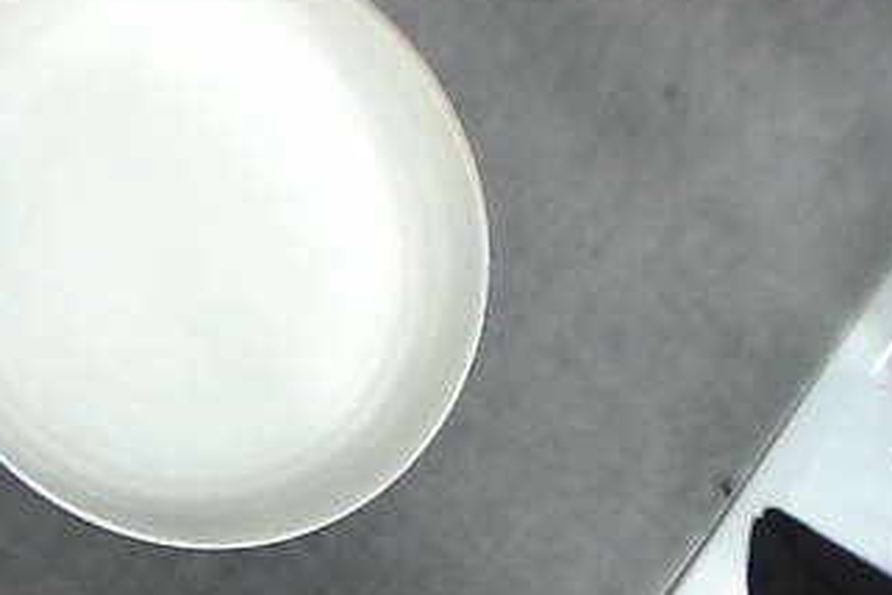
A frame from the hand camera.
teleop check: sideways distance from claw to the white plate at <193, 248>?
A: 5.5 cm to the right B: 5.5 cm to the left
B
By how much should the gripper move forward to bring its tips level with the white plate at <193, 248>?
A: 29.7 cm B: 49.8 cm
A
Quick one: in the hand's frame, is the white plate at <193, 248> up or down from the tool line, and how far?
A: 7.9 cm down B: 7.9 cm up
A
